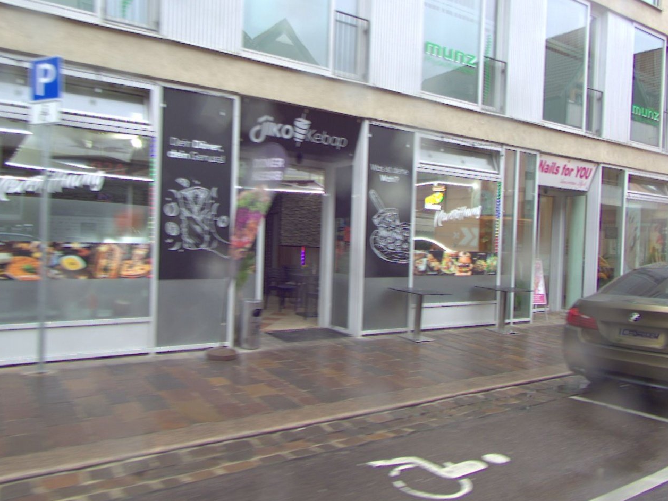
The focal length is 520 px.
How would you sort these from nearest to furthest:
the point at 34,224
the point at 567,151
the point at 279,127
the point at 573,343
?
1. the point at 34,224
2. the point at 573,343
3. the point at 279,127
4. the point at 567,151

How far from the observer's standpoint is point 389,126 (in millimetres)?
8480

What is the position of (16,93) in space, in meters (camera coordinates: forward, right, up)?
(4.82, -3.12, 1.49)

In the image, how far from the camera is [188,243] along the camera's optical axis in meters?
6.35

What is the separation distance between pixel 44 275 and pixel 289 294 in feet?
25.2

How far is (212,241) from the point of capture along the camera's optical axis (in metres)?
6.53

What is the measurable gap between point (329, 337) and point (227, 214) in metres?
2.48

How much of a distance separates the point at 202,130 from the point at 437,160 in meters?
4.23

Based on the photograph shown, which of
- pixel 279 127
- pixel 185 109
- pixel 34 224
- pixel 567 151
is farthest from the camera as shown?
pixel 567 151

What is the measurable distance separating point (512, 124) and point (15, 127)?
828cm

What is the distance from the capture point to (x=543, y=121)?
34.8ft

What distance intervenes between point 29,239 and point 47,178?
654mm

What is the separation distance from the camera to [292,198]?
41.8 feet

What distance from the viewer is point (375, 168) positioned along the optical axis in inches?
322

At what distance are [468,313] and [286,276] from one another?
13.1 ft

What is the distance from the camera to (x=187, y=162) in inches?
248

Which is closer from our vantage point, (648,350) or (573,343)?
(648,350)

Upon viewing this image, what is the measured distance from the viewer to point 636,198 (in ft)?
47.5

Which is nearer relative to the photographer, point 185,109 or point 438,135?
point 185,109

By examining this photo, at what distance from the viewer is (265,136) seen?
6.89 m

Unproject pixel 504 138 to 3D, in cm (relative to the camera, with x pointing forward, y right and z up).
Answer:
(987, 304, 194)

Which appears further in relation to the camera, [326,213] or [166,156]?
[326,213]

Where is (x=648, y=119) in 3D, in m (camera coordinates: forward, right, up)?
(13.23, 7.32, 2.96)
